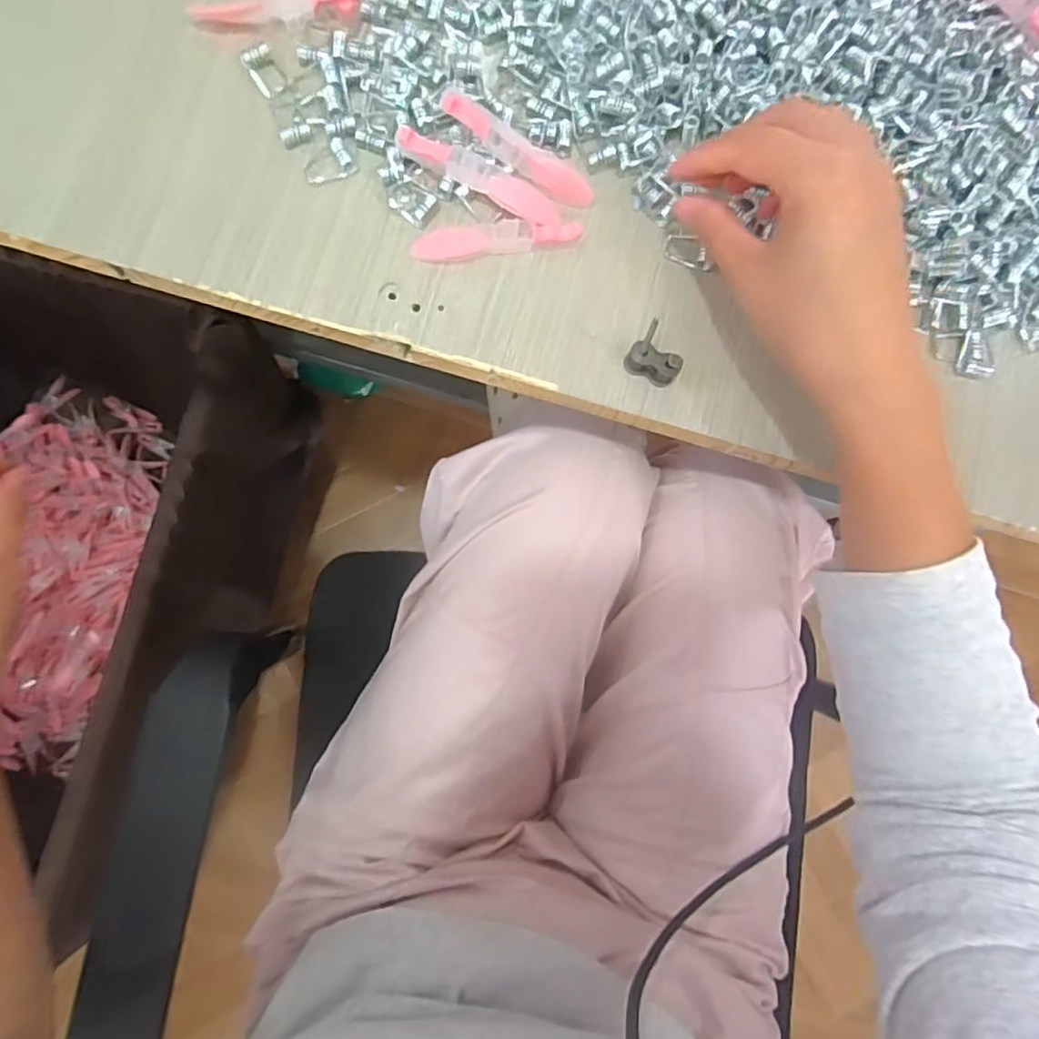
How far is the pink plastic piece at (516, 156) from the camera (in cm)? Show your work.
Opposite edges: (443, 93), (591, 204)
Real size ~ 8.4 cm
Size in pixels = sqrt((591 - 443)**2 + (204 - 93)**2) = 185 px
Focal length ~ 630 px
Distance from the camera = focal length * real size / size in pixels = 630 * 8.4 / 185 = 28.6 cm
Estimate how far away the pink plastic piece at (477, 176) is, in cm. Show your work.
Opposite edges: (397, 130), (560, 222)
Real size ~ 8.4 cm
Size in pixels = sqrt((560 - 397)**2 + (222 - 130)**2) = 187 px
Distance from the camera = focal length * real size / size in pixels = 630 * 8.4 / 187 = 28.3 cm
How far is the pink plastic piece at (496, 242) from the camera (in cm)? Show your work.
Opposite edges: (410, 249), (583, 230)
Real size ~ 7.9 cm
Size in pixels = sqrt((583 - 410)**2 + (249 - 230)**2) = 174 px
Distance from the camera = focal length * real size / size in pixels = 630 * 7.9 / 174 = 28.6 cm
